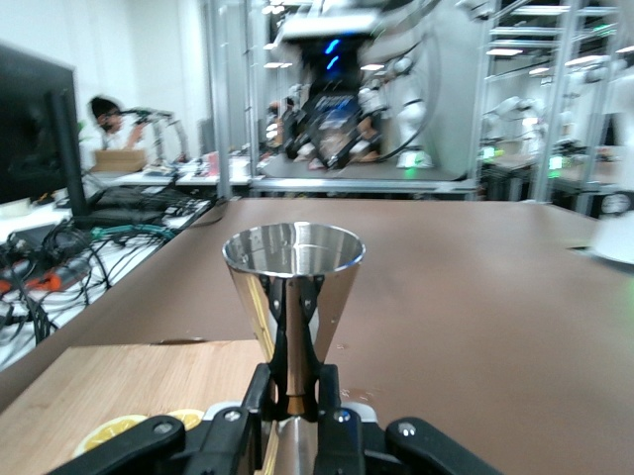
the surface at (313, 384) distance to camera = 0.14 m
depth to the surface at (42, 216) = 1.17 m
farther from viewpoint the surface at (156, 360) vs the surface at (155, 275) = The surface at (155, 275)
the surface at (549, 313) camera depth = 0.57 m
direct distance the surface at (155, 275)–the surface at (34, 451) = 0.42 m
camera range to the surface at (34, 451) = 0.29 m
range to the surface at (125, 335) = 0.49 m
